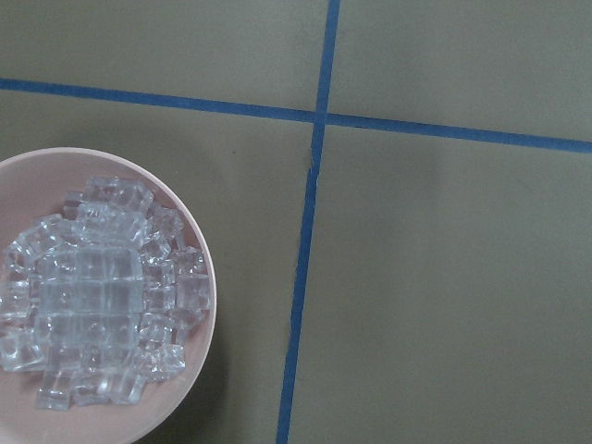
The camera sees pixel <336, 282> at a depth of 36.9 centimeters.
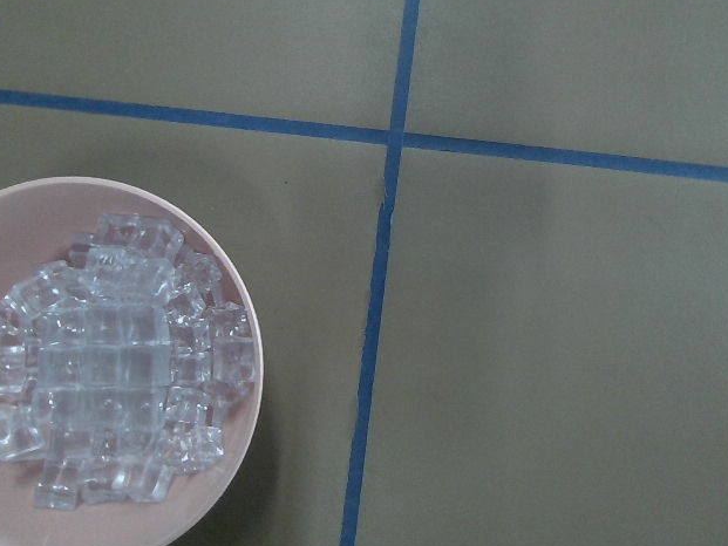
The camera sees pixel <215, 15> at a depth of 38.2 centimeters.
